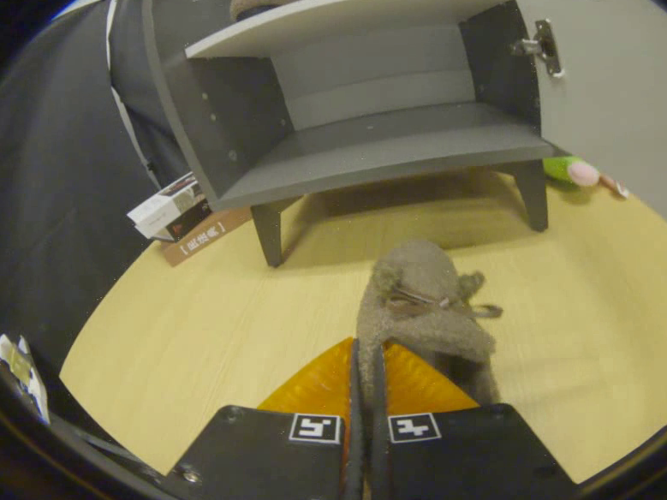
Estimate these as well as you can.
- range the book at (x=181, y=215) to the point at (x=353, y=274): 349 millimeters
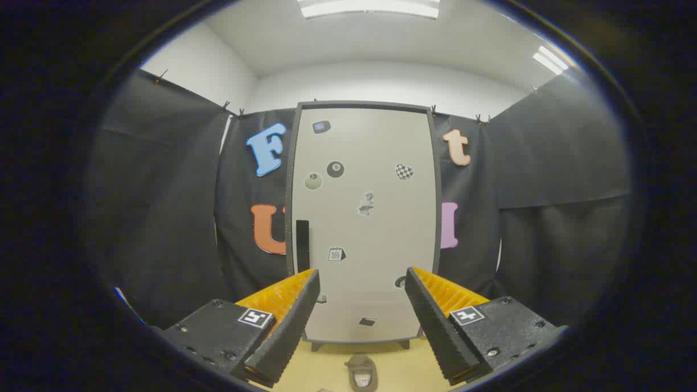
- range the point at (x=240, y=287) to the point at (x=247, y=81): 2188 millimeters
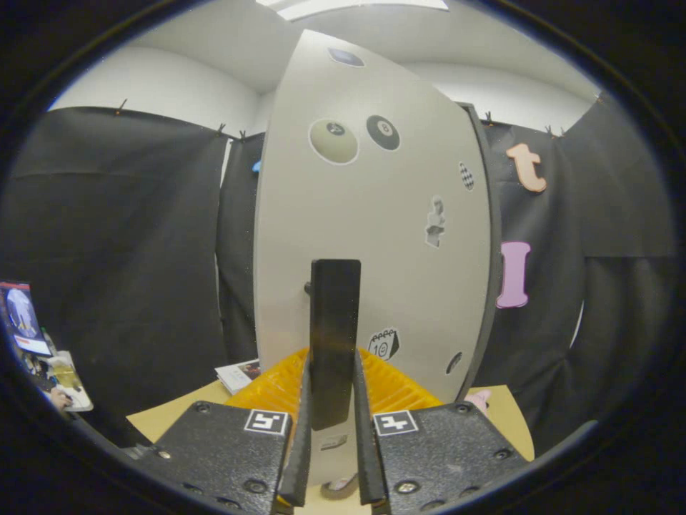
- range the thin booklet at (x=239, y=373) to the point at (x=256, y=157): 1147 millimeters
